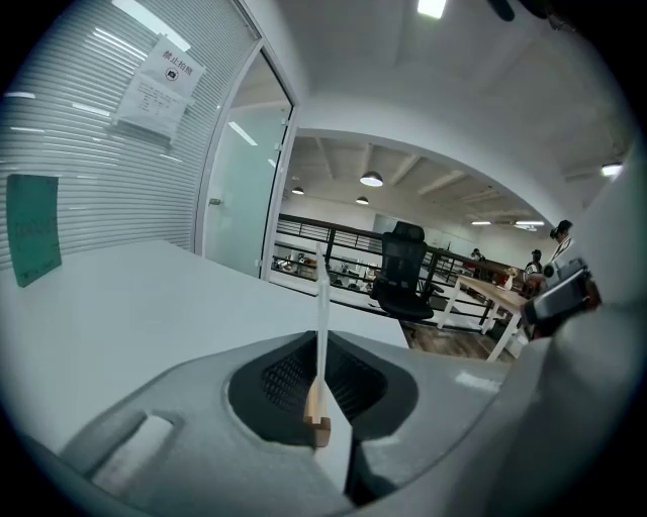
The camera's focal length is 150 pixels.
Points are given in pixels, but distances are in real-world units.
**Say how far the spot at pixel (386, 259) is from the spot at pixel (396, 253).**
I'd say 0.13 m.

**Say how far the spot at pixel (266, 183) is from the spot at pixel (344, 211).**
I'd say 4.04 m.

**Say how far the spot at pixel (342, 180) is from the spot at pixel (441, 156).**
I'd say 3.92 m.

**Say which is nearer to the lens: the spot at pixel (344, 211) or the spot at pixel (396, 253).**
The spot at pixel (396, 253) is nearer the lens.

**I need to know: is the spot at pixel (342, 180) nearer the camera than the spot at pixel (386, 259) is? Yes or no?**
No.

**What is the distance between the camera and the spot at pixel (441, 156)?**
About 1.43 m from the camera.

